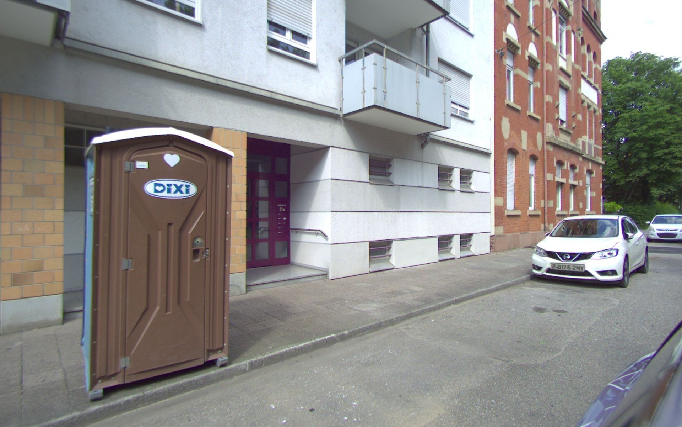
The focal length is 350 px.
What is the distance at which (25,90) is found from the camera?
4365 mm

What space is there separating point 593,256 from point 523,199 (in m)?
7.62

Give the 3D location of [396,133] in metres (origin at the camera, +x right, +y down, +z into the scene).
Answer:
(1.55, -1.88, 9.13)

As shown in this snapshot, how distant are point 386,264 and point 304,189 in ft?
9.10

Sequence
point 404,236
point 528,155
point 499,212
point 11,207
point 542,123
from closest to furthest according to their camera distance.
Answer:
point 11,207, point 404,236, point 499,212, point 528,155, point 542,123

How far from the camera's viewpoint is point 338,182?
7833 millimetres

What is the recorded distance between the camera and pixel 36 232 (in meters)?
4.41

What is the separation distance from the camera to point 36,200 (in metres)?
4.42

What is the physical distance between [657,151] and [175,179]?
43.0m

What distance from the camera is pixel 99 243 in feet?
9.46

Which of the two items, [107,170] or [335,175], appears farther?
[335,175]

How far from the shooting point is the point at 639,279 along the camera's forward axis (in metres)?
8.02

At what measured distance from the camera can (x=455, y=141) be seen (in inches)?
432

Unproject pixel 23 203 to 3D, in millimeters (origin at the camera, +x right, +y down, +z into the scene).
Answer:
(-3872, -67, 4361)

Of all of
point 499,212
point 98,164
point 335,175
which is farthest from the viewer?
point 499,212

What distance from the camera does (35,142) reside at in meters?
4.45

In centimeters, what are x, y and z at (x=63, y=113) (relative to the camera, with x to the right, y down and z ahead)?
(-357, -120, 460)

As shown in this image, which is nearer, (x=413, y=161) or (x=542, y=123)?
(x=413, y=161)

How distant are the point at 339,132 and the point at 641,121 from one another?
39.5m

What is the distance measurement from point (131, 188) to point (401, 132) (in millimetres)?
7451

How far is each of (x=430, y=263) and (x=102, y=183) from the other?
8689mm

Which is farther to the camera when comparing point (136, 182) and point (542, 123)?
point (542, 123)

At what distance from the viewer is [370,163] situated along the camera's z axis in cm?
877
